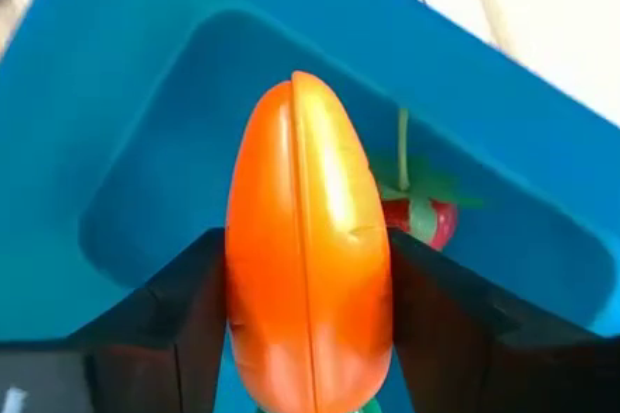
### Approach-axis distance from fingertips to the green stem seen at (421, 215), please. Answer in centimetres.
2.7 centimetres.

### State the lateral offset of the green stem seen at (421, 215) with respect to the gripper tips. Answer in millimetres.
Right by 35 millimetres.

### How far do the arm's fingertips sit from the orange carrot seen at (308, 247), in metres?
0.029 metres.

